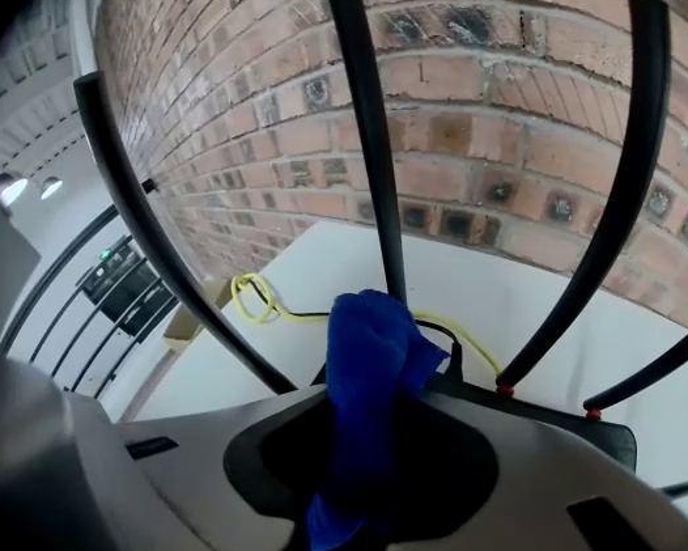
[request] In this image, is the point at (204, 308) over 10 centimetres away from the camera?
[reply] Nope
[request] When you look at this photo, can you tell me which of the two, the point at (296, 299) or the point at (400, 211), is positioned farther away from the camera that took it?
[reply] The point at (400, 211)
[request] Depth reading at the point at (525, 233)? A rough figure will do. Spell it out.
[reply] Twenty centimetres
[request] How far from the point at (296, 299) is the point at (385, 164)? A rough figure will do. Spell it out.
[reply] Twenty-one centimetres
